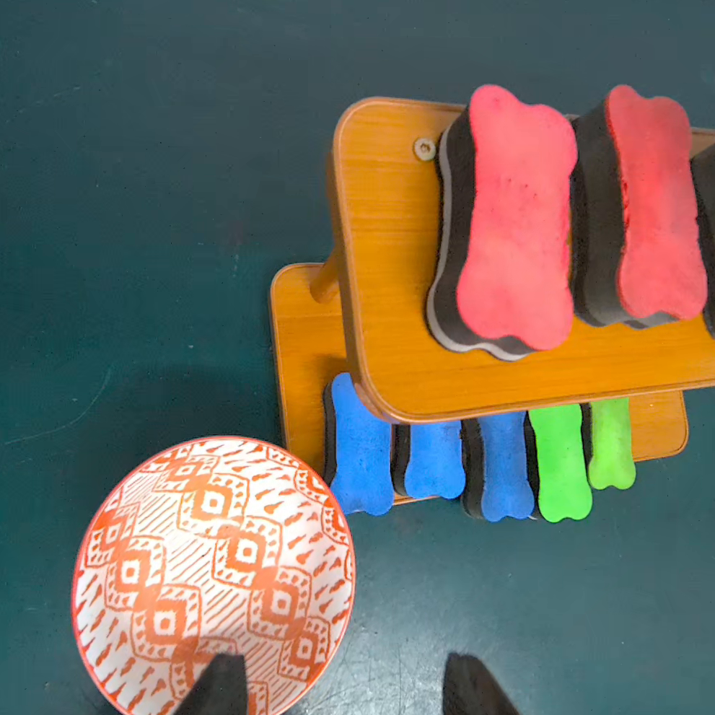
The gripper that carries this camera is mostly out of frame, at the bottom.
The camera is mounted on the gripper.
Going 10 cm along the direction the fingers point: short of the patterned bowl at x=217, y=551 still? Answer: Yes.
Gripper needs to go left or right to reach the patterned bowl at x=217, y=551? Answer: Hmm, left.
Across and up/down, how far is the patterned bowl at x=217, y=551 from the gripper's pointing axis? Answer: You'd move 6.6 cm to the left and 8.4 cm down.
